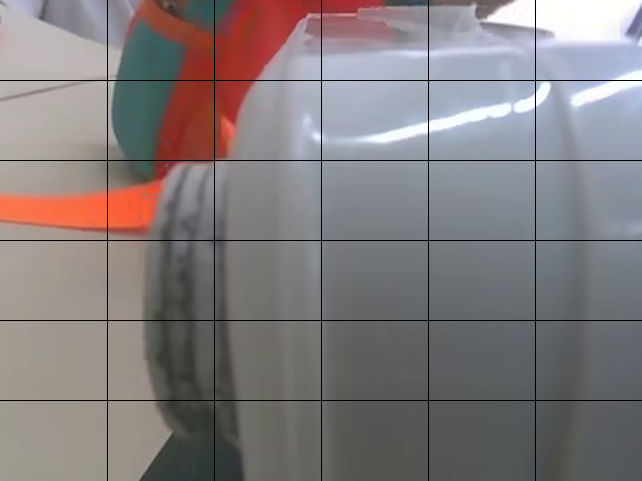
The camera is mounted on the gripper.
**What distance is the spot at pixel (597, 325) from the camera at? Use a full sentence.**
Seen from the camera, the spot at pixel (597, 325) lies at a depth of 49 mm.

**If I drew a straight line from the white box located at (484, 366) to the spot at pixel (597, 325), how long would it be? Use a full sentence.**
A straight line from the white box located at (484, 366) to the spot at pixel (597, 325) would be 9 mm long.

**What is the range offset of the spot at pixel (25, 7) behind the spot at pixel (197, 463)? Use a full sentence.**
Compared with the spot at pixel (197, 463), the spot at pixel (25, 7) is farther from the lens by 761 mm.

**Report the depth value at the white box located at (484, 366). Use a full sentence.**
The camera's distance to the white box located at (484, 366) comes out to 49 mm.

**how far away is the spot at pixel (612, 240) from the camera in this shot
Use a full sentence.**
The spot at pixel (612, 240) is at a depth of 50 mm.

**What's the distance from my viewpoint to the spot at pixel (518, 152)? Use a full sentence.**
The range from the camera to the spot at pixel (518, 152) is 53 mm.

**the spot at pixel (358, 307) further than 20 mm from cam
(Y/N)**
Y

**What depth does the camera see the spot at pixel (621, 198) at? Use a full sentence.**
From the viewpoint of this photo, the spot at pixel (621, 198) is 51 mm away.

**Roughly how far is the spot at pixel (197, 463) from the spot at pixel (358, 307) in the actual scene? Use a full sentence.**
Measured point to point, the spot at pixel (197, 463) and the spot at pixel (358, 307) are 27 mm apart.

